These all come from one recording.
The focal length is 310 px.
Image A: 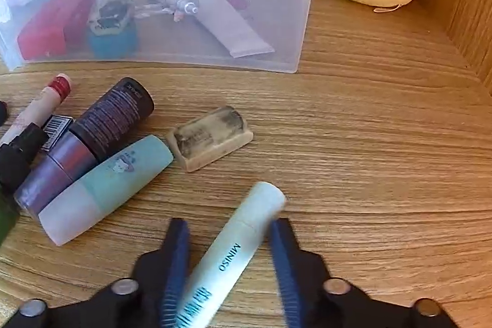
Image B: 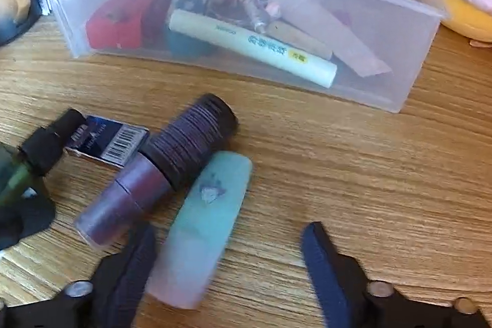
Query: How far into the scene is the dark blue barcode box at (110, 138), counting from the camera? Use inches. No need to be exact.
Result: Estimated at 6 inches.
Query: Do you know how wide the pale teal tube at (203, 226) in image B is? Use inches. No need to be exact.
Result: Around 1 inch, I'd say.
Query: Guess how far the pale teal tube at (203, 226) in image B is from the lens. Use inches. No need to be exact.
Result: Around 5 inches.
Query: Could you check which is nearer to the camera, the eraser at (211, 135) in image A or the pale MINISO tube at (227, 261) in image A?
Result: The pale MINISO tube is nearer.
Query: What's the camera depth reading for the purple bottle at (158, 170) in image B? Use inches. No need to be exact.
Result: Depth: 5 inches.
